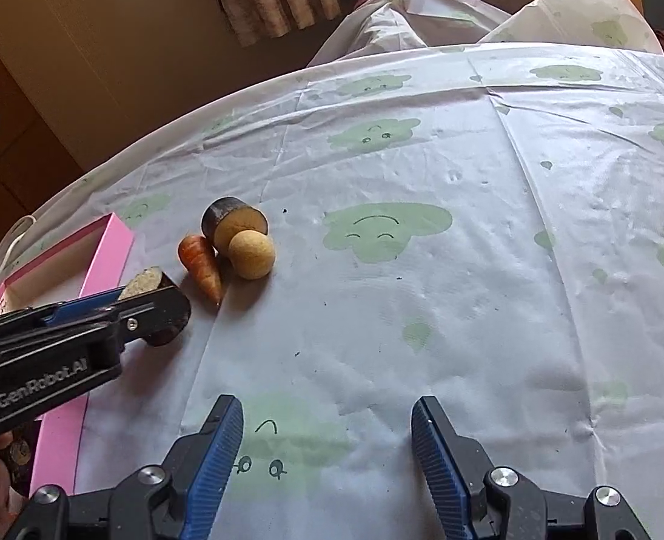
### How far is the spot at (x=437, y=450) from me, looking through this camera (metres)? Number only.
0.086

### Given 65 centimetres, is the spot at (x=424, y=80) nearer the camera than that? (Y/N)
Y

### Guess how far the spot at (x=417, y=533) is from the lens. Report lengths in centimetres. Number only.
9.5

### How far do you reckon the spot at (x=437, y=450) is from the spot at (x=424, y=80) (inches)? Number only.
12.0

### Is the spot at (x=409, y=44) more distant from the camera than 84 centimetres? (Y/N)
N

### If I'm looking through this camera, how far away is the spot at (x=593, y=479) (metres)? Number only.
0.085

